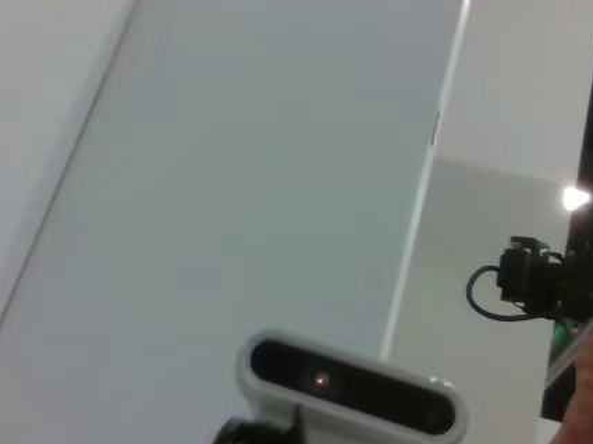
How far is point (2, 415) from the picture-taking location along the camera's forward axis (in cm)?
78.5

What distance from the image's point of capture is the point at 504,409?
180.6cm

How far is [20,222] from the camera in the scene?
2.725 ft

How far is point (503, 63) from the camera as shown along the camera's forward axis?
2.22 metres

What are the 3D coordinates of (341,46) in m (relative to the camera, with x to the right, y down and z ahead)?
(0.051, -0.201, 0.978)

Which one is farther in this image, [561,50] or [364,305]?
[561,50]

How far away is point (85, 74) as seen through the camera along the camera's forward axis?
2.979 feet

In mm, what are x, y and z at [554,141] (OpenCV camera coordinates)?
(628, -197, 2118)

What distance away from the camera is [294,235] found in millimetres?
868

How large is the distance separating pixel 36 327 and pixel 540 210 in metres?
1.47

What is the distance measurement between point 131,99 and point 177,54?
7.7 centimetres

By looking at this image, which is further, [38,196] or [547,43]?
[547,43]

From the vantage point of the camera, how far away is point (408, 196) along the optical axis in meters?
0.89

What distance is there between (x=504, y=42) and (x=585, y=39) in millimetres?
208

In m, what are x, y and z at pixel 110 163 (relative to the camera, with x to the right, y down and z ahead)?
(-0.199, -0.063, 0.904)

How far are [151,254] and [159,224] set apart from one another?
34 mm

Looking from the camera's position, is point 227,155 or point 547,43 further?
point 547,43

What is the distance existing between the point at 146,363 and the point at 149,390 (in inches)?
1.04

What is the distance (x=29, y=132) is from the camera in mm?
817

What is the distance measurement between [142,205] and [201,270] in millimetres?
99

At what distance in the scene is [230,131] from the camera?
3.029ft
